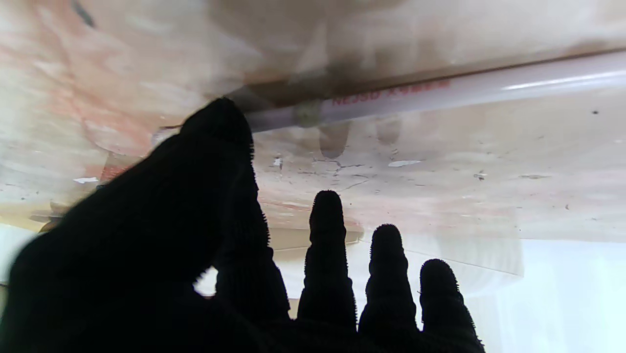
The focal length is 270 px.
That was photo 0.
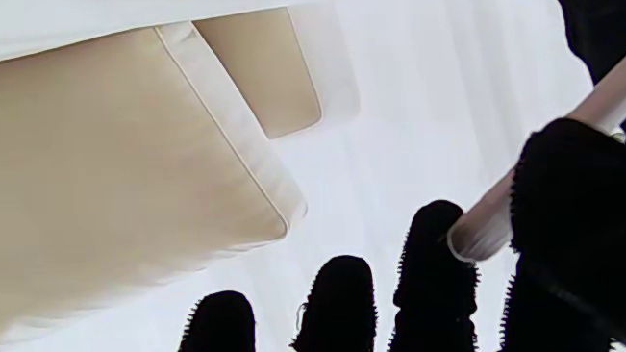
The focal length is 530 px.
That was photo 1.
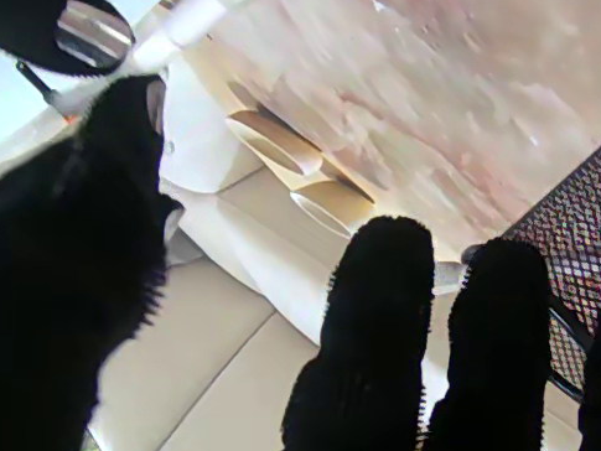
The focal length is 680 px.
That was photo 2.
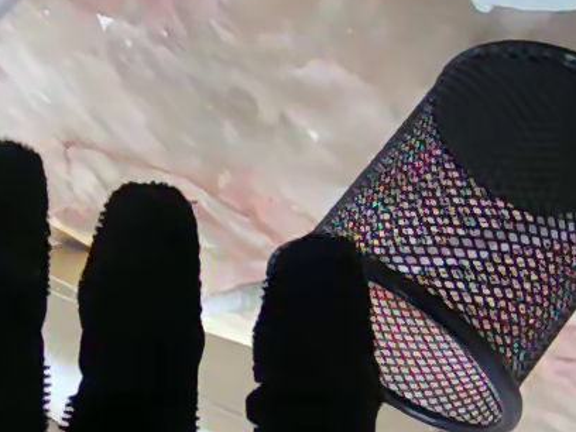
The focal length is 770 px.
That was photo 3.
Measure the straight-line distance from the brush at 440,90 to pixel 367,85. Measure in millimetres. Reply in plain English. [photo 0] A straight line from the brush at 440,90 to pixel 367,85 would be 21 mm long.
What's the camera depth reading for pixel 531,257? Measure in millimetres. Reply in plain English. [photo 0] Looking through the camera, pixel 531,257 is about 415 mm away.
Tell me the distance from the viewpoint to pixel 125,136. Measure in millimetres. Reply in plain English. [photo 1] In camera coordinates, pixel 125,136 has a depth of 490 mm.
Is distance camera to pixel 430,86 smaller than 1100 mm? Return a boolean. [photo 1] True
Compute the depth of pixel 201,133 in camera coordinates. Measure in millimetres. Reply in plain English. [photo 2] Pixel 201,133 has a depth from the camera of 998 mm.
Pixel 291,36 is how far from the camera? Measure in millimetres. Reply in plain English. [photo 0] Pixel 291,36 lies at roughly 65 mm from the camera.
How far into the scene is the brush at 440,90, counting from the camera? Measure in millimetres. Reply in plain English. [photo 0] Measured from the camera, the brush at 440,90 is 77 mm away.
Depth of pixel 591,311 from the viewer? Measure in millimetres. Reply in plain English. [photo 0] From where the picture was taken, pixel 591,311 is about 366 mm away.
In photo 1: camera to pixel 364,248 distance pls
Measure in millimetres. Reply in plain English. The estimated depth of pixel 364,248 from the camera is 560 mm.
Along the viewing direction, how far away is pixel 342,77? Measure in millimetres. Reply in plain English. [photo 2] In camera coordinates, pixel 342,77 has a depth of 562 mm.
